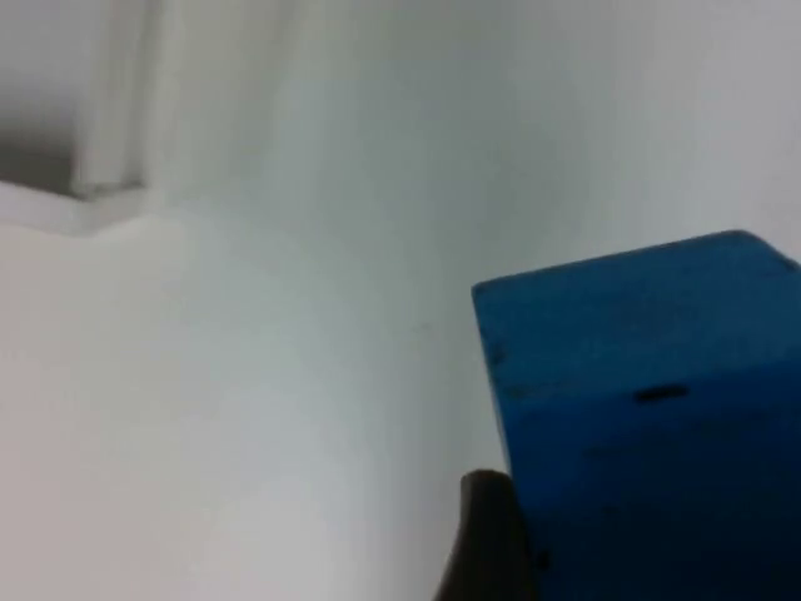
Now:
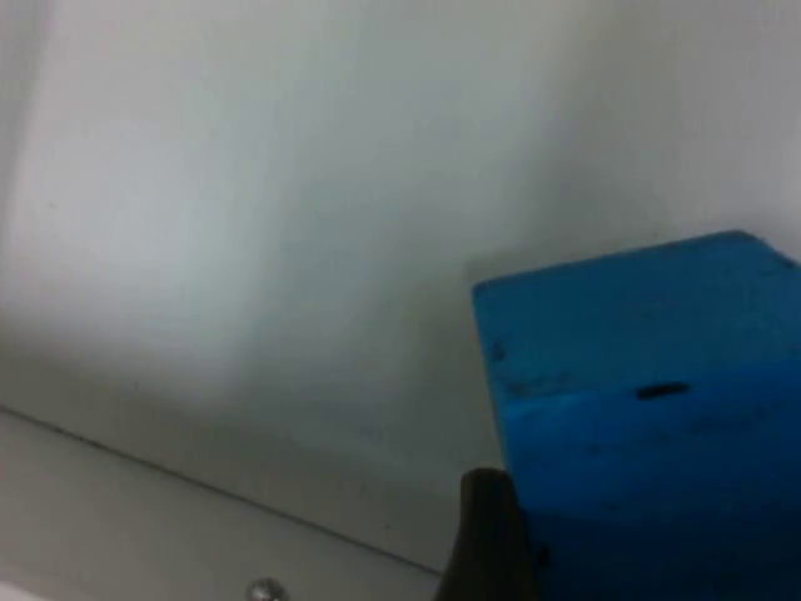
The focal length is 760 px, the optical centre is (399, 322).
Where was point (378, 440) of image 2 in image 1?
out of view
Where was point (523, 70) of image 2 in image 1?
out of view
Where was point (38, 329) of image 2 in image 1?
out of view
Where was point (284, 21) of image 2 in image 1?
out of view
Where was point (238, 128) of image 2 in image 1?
out of view
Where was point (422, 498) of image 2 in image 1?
out of view
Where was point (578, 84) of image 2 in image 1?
out of view
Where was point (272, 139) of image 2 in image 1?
out of view
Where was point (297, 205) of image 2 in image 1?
out of view
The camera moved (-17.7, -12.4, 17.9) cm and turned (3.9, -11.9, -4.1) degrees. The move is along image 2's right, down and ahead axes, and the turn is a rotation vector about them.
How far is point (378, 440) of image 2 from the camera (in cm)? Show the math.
Match in image 1: out of view, so can't triangulate
Depth by eye ≈ 16.6 cm
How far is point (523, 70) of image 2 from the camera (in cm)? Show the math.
Match in image 1: out of view, so can't triangulate
Depth by eye ≈ 16.2 cm
